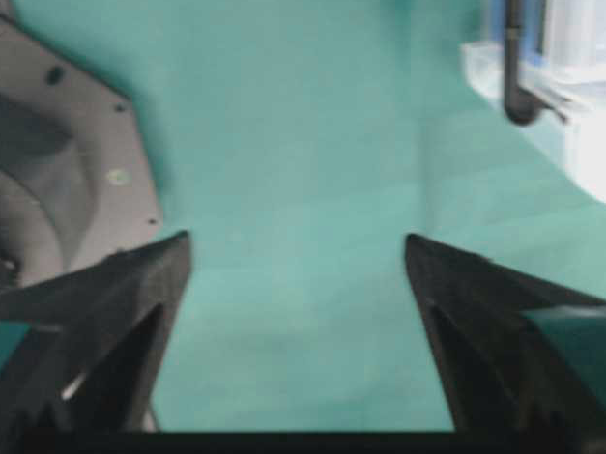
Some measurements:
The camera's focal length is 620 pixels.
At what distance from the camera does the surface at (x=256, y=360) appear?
Approximately 0.501 metres.

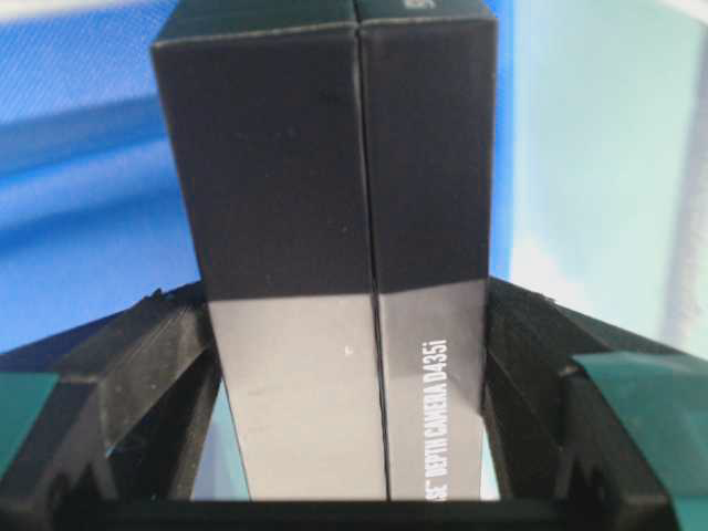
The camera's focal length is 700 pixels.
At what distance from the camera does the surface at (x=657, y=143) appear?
Approximately 0.252 metres.

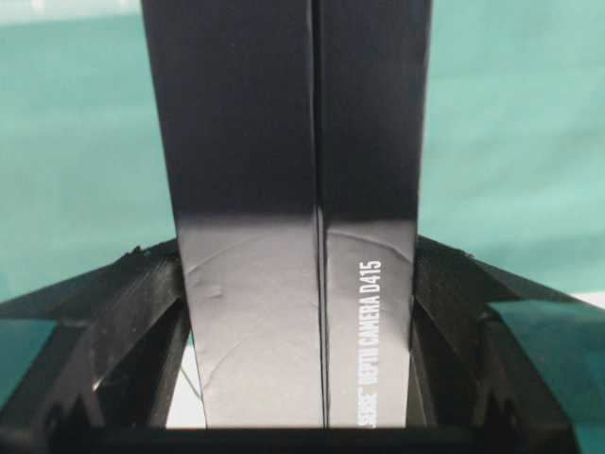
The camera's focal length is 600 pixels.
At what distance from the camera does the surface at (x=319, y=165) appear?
Approximately 0.125 metres.

